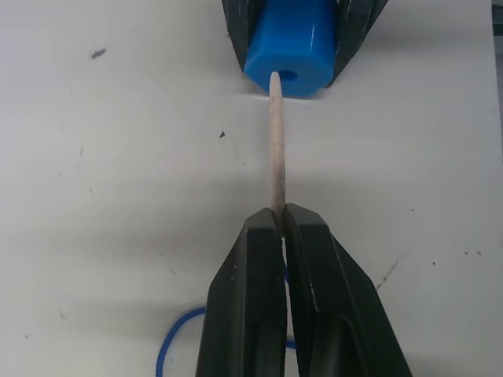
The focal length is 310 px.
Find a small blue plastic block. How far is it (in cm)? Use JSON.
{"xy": [292, 45], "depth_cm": 10.4}
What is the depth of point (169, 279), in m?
0.128
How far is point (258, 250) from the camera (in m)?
0.068
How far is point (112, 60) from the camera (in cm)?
14.8
